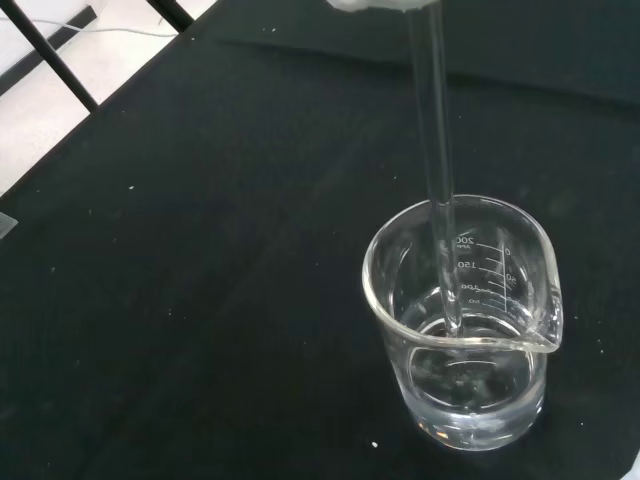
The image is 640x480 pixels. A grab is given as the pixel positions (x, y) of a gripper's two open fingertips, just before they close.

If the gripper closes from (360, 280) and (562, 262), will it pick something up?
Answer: Yes

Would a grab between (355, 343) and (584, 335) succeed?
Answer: Yes

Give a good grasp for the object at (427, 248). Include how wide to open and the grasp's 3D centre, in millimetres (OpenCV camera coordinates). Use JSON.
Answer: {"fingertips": [[350, 319], [580, 294]], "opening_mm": 87, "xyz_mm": [53, 26, 237]}

